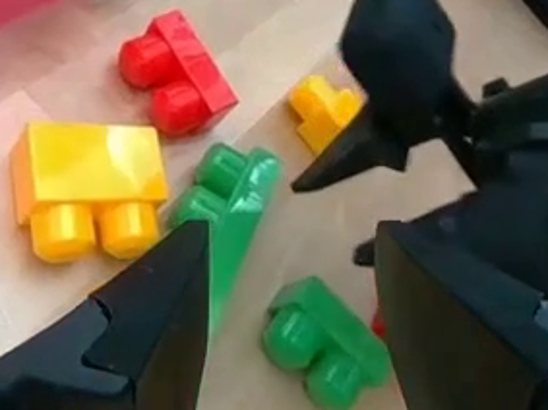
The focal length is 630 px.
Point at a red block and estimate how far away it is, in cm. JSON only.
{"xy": [167, 66], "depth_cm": 34.8}
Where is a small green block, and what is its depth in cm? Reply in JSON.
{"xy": [318, 343], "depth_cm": 31.5}
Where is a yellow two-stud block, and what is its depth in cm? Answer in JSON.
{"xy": [86, 165], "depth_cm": 28.7}
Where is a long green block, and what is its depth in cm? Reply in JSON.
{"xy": [227, 198], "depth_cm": 32.2}
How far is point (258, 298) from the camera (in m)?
0.34
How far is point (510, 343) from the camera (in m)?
0.06
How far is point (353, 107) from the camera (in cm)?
39.7
